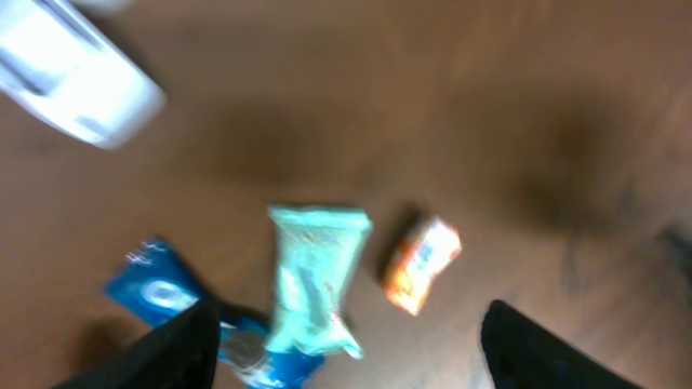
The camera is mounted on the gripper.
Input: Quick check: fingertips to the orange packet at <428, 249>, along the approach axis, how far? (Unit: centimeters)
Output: Something like 16.1 centimeters.
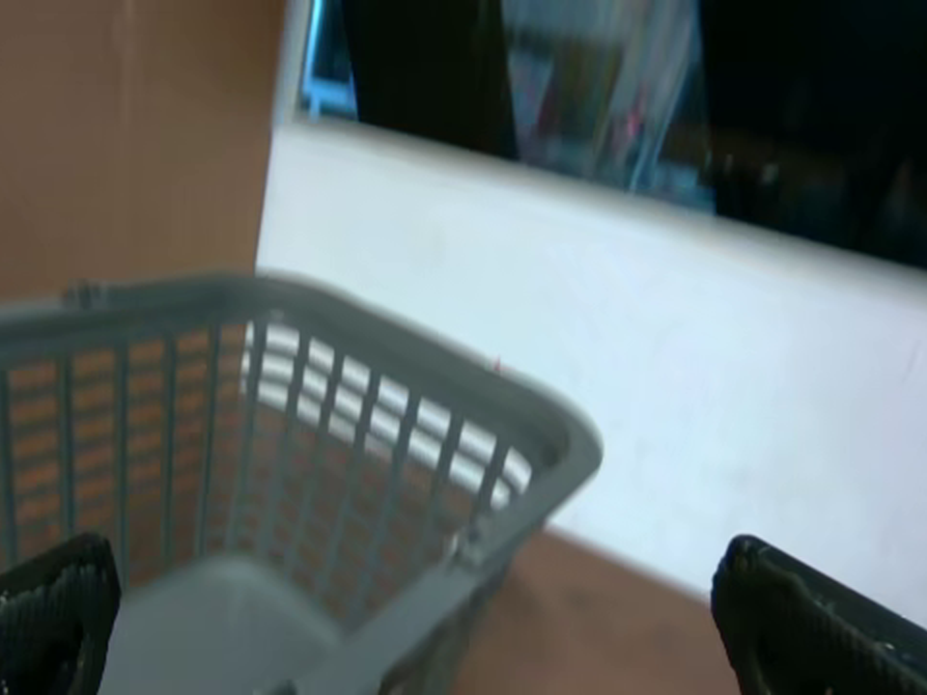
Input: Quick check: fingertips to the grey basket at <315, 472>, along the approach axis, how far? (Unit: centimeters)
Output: Something like 31.4 centimeters.
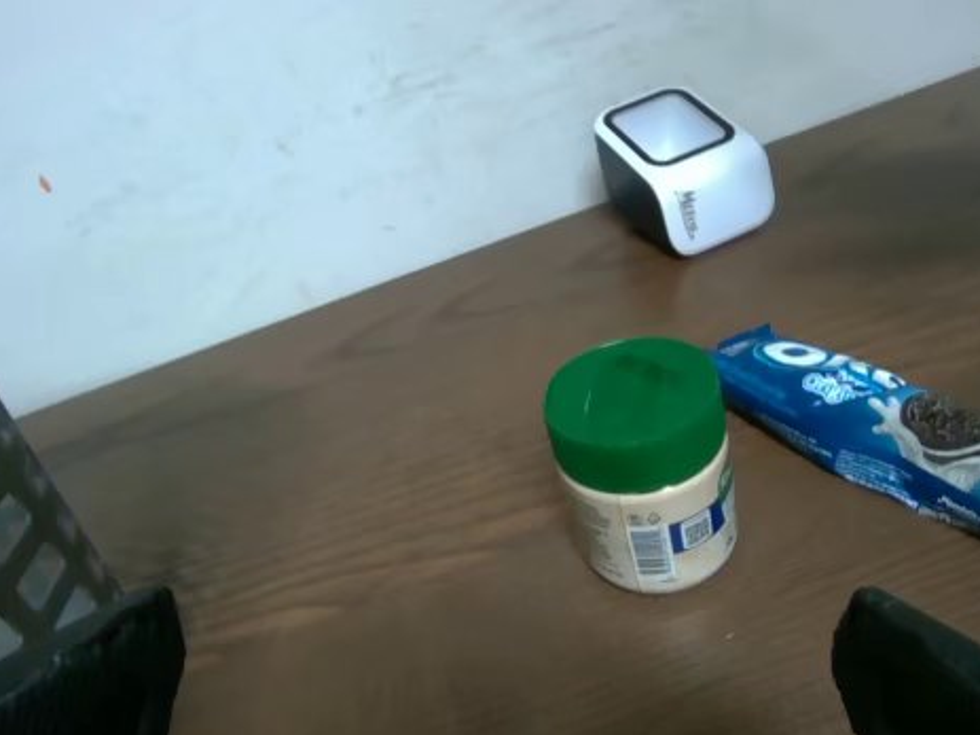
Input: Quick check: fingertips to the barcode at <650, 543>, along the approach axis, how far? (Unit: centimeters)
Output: Something like 13.4 centimeters.
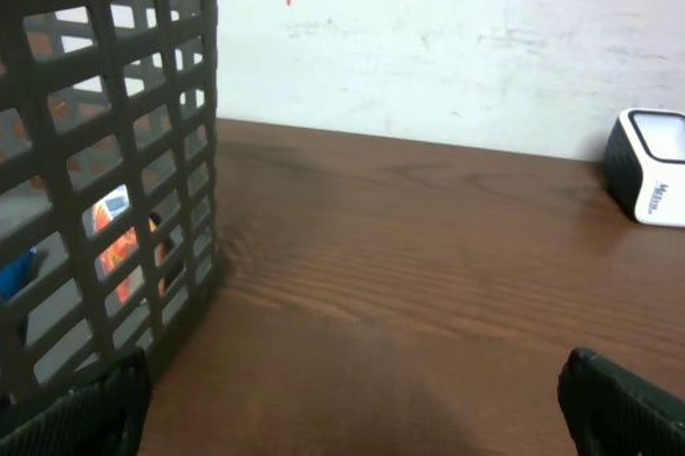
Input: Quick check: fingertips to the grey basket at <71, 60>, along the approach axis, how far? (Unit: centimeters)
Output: Something like 7.9 centimeters.
